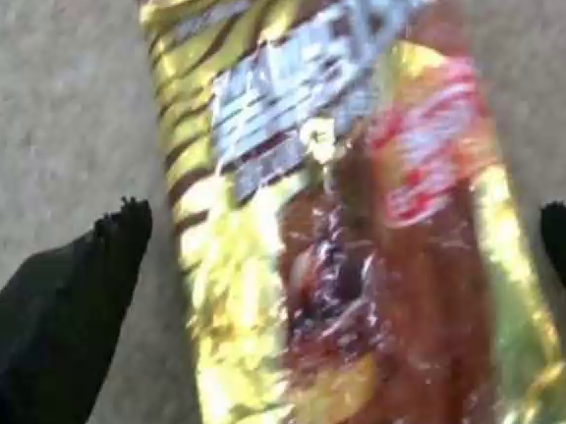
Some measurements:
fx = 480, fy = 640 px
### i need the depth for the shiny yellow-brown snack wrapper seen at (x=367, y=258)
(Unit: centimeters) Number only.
11.1

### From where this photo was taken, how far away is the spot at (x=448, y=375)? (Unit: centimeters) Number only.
10.3

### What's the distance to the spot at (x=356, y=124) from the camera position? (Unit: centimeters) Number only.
11.9

